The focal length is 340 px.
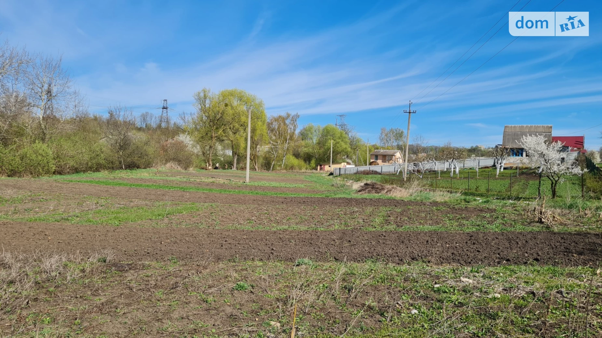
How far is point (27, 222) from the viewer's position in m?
9.68

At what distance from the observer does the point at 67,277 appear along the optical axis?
4914 millimetres

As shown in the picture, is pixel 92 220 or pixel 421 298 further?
pixel 92 220

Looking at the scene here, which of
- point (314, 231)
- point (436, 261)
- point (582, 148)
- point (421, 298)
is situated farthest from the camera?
point (582, 148)

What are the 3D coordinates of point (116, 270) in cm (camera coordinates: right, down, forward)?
(-297, 164, 549)

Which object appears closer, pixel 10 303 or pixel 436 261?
pixel 10 303

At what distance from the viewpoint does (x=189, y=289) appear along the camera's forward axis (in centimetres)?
462

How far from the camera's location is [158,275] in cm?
526

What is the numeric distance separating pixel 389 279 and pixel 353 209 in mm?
8646

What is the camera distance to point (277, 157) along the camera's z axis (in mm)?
63219

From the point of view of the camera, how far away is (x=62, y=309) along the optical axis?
3990 millimetres

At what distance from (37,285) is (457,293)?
5669 mm

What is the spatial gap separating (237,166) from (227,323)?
56.7 m

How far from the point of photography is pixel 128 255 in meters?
6.46

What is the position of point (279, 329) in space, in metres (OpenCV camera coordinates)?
(-0.23, 1.68, 3.57)

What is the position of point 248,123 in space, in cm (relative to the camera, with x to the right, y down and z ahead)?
(-385, -332, 2520)

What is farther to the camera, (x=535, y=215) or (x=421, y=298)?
(x=535, y=215)

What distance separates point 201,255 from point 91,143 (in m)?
28.2

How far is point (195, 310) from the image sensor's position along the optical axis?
157 inches

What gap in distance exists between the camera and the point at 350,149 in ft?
259

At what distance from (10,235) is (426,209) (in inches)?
515

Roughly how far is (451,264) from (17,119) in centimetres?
2880

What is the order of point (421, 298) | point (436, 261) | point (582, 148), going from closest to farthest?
point (421, 298) → point (436, 261) → point (582, 148)
